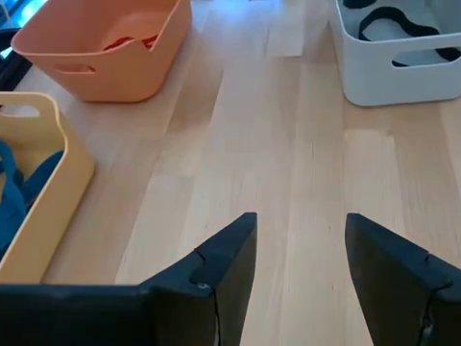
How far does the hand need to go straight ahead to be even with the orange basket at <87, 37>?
Still 35 centimetres.
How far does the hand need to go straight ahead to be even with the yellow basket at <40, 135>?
Still 21 centimetres.
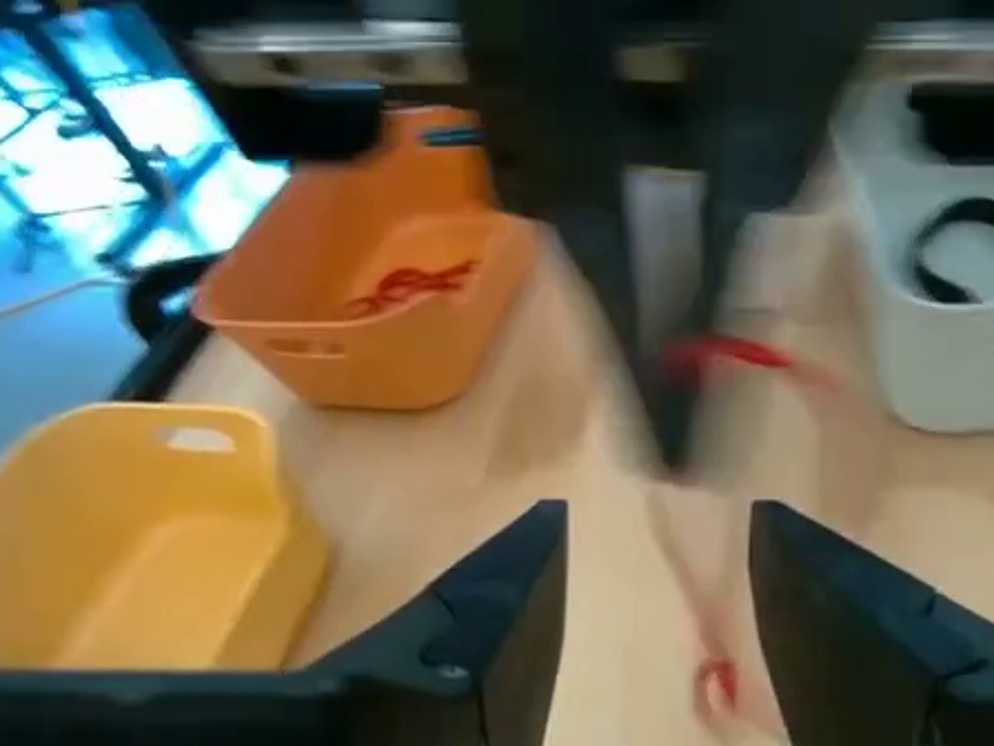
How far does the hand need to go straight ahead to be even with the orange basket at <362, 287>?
Still 38 centimetres.
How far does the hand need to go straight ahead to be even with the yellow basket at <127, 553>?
Still 22 centimetres.
